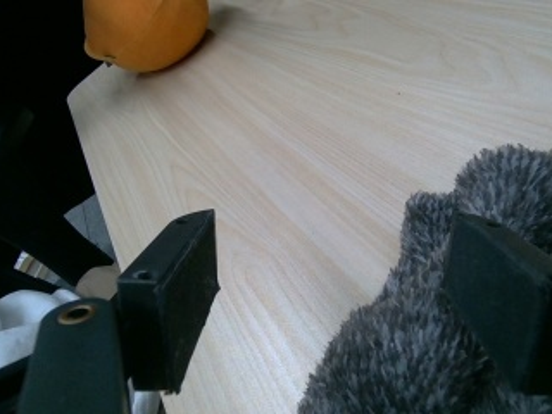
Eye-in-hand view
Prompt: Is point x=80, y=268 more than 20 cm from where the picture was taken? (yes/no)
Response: yes

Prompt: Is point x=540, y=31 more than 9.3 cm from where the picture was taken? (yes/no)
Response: yes

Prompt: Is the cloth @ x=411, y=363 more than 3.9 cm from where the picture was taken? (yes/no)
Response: yes

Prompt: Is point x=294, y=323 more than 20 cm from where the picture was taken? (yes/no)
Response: no

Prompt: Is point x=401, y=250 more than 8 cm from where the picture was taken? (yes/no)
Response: yes

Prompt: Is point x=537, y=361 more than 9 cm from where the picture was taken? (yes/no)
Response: no

